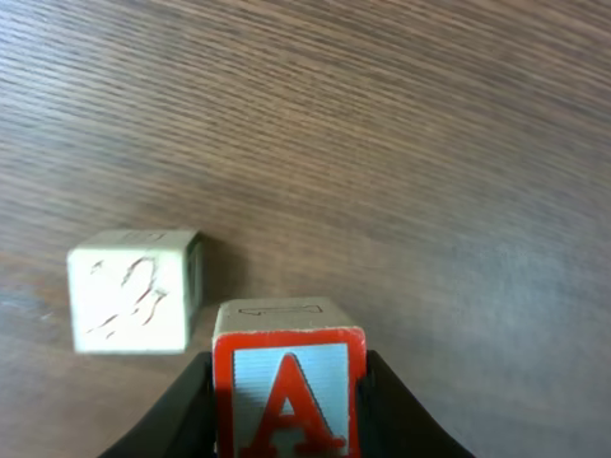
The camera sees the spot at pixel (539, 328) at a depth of 0.157 m.
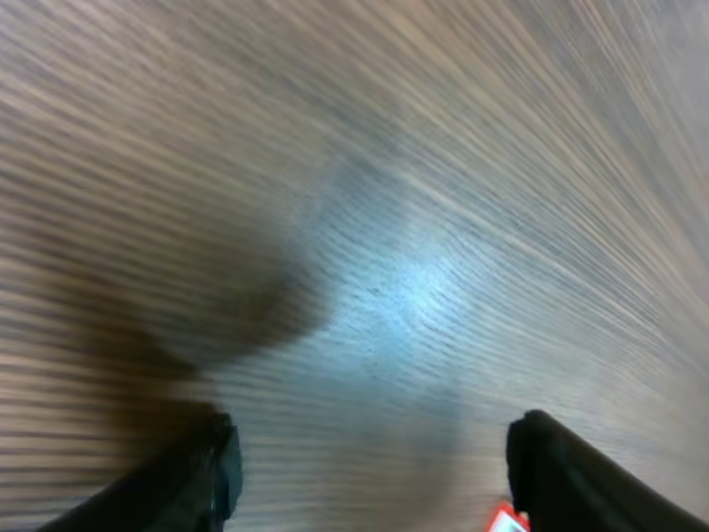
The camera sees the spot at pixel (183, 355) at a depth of 0.088 m.
